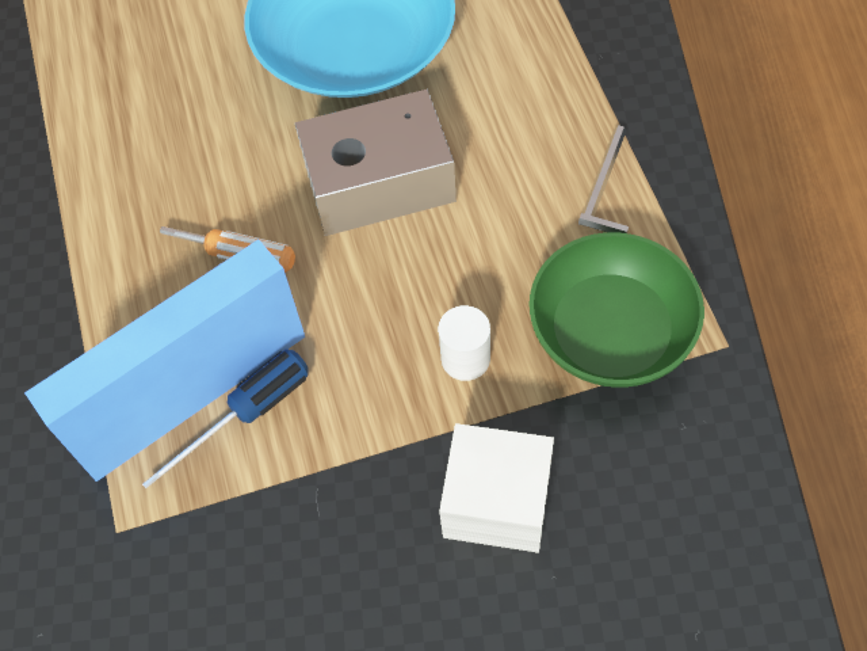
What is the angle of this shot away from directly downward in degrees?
approx. 28°
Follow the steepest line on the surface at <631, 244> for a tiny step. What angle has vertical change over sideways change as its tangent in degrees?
approx. 71°
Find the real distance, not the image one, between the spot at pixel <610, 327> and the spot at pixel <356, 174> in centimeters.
approx. 17.4 cm
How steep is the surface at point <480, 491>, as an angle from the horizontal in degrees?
approx. 0°
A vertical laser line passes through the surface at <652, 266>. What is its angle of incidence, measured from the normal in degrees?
approx. 57°
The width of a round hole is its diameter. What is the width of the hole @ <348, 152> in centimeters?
approx. 2.1 cm
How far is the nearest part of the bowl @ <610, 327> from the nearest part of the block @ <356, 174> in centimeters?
approx. 8.1 cm
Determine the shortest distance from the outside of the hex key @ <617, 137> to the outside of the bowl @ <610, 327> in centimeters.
approx. 2.3 cm
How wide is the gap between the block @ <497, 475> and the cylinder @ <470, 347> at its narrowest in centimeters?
approx. 4.5 cm
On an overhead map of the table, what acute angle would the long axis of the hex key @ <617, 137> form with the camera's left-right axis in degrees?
approx. 69°
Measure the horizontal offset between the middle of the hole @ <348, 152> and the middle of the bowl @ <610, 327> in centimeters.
approx. 18.5 cm
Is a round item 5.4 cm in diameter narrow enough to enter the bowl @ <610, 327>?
yes
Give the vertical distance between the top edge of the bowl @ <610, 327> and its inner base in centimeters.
approx. 2.2 cm
